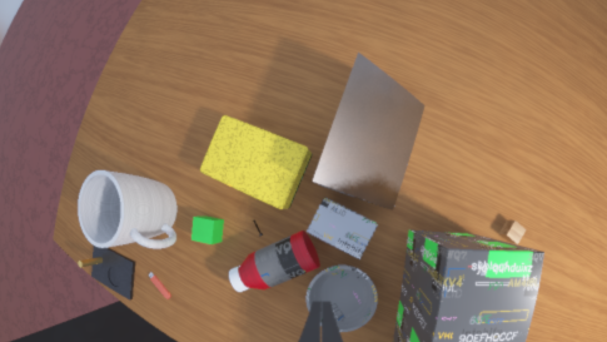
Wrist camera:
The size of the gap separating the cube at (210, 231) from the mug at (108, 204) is 20 millimeters.
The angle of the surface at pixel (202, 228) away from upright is 90°.
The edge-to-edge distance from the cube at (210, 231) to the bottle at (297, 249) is 38 millimeters.
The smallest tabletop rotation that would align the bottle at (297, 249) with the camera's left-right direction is 25°.
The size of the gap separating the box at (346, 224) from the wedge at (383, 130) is 11 millimeters.
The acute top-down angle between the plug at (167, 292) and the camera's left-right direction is 44°.
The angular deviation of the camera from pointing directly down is 11°.
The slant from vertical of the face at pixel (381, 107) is 48°.
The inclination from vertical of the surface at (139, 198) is 1°.
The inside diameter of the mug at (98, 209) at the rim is 78 millimeters.
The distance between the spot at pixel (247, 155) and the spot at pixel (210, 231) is 102 millimeters.
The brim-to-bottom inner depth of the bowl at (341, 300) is 22 millimeters.
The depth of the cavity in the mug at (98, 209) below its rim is 111 millimeters.
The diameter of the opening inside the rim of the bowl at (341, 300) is 75 millimeters.
